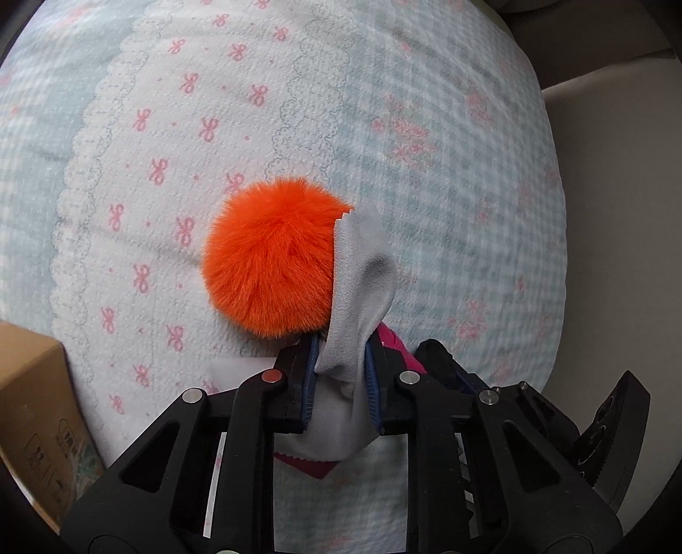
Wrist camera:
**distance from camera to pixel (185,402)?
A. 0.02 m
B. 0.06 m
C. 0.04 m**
B. 0.06 m

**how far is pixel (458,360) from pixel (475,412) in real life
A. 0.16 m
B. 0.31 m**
A. 0.16 m

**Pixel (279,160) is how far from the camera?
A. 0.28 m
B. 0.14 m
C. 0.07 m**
B. 0.14 m

